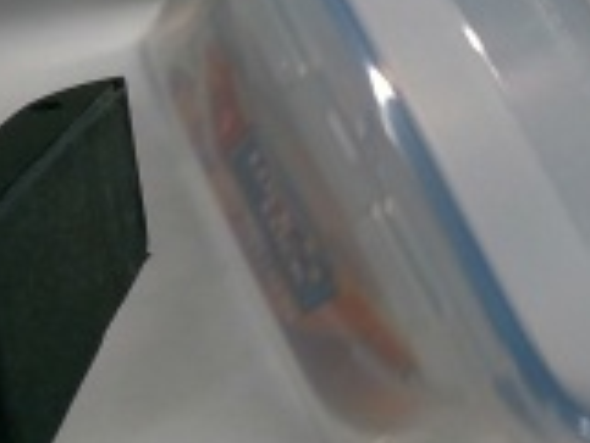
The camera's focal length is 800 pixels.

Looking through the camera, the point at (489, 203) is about 12.1 cm away.
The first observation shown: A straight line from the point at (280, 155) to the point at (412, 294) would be 4.0 cm long.
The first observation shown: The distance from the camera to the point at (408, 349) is 13.5 cm.
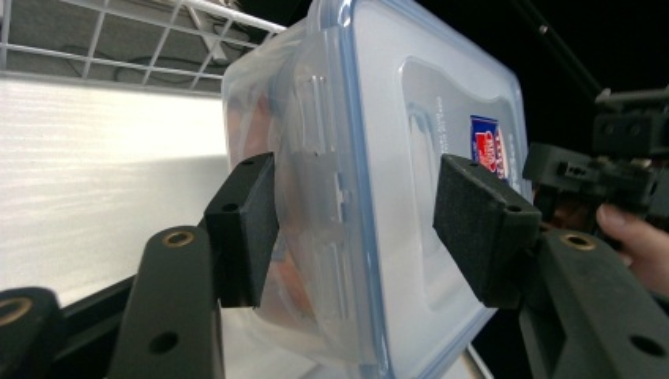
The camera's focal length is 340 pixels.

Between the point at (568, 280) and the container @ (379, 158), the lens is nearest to the point at (568, 280).
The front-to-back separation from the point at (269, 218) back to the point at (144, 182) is 21.6 cm.
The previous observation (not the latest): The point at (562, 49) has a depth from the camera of 14.3 cm.
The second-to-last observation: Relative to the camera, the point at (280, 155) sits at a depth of 14.8 cm.
